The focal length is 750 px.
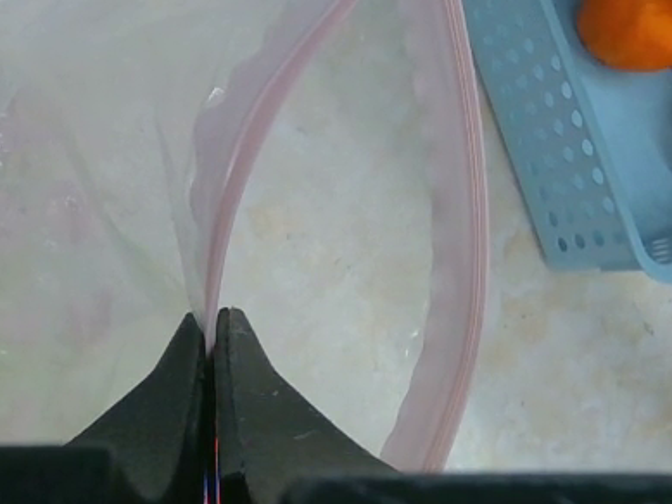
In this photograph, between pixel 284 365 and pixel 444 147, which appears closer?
pixel 284 365

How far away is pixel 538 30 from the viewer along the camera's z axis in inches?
15.31

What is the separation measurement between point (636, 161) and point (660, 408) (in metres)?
0.15

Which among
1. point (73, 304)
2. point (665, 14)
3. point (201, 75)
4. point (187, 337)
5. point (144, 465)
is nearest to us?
point (144, 465)

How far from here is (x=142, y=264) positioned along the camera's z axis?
1.226ft

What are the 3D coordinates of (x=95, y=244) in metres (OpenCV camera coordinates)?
(-0.123, -0.004, 0.368)

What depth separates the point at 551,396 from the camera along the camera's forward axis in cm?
44.7

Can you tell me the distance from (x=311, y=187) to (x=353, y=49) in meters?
0.09

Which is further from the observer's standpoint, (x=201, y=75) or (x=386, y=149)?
(x=386, y=149)

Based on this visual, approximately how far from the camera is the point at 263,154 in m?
0.41

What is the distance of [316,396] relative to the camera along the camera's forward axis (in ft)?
1.32

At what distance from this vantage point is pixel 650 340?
47.1 centimetres

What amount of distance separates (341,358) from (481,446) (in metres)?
0.09

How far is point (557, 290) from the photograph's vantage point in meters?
0.46

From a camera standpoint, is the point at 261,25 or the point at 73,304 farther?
the point at 261,25

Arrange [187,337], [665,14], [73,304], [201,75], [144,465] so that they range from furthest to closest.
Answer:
1. [665,14]
2. [201,75]
3. [73,304]
4. [187,337]
5. [144,465]

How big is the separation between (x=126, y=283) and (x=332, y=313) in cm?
11.2

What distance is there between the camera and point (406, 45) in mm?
441

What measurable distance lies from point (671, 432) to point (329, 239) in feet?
0.76

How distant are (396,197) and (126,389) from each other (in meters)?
0.18

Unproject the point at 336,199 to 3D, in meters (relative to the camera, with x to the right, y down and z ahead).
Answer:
(-0.002, -0.029, 0.417)

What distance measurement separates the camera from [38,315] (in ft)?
1.17

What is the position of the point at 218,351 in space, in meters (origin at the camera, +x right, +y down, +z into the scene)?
(-0.019, 0.016, 0.120)
